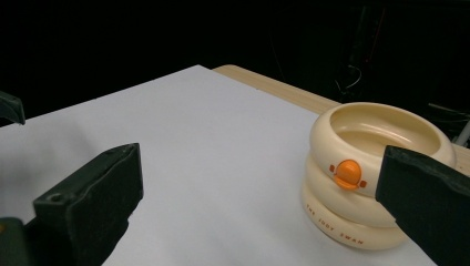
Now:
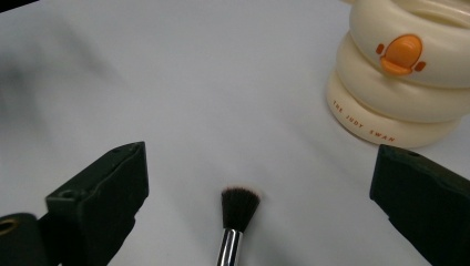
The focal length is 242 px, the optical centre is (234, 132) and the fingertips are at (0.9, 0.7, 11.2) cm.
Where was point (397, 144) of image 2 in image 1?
[365, 247]
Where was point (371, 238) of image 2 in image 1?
out of view
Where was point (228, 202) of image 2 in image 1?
out of view
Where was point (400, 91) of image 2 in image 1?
[355, 201]
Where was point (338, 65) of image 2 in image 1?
[307, 176]
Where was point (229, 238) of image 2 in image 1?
out of view
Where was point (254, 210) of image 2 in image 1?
out of view
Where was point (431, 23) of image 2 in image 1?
[363, 152]
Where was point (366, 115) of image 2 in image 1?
[334, 219]
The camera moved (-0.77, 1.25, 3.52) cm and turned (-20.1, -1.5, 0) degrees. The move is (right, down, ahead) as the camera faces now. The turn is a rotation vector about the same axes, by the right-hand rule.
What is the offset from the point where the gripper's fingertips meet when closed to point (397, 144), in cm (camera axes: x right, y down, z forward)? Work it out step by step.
Same point in image 1: (365, 247)
Lens distortion: small
Without the rotation = (365, 247) rotated by (20.1, 1.5, 0) degrees = (361, 155)
Shift in x = 361 - 397 = -36 px
Pixels from centre = 361 - 234 = 127 px
Depth = (focal length × move right - pixels from centre × move ahead) / shift = (242 × (-0.77) - 127 × 3.52) / (-36) = (-186.34 - 447.04) / (-36) = -633.38 / (-36) = 17.6 cm
Right of the camera = (x - centre x) × depth / focal length = (397 - 234) × 17.6 / 242 = 11.9 cm
Down from the camera = (y - centre y) × depth / focal length = (144 - 132) × 17.6 / 242 = 0.9 cm
Offset = (right, down, depth) - fingertips = (11.9, 0.9, 17.6) - (0.9, 0.7, 11.2) = (11.0, 0.2, 6.4) cm
Between the fingers? no
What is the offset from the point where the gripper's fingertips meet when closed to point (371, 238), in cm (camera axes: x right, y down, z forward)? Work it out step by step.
Same point in image 1: out of view, so can't triangulate
Depth ≈ 15.6 cm
Right of the camera = (x - centre x) × depth / focal length = (371 - 234) × 15.6 / 242 = 8.8 cm
Down from the camera = (y - centre y) × depth / focal length = (238 - 132) × 15.6 / 242 = 6.8 cm
Offset = (right, down, depth) - fingertips = (8.8, 6.8, 15.6) - (0.9, 0.7, 11.2) = (7.9, 6.1, 4.4) cm
Between the fingers? no
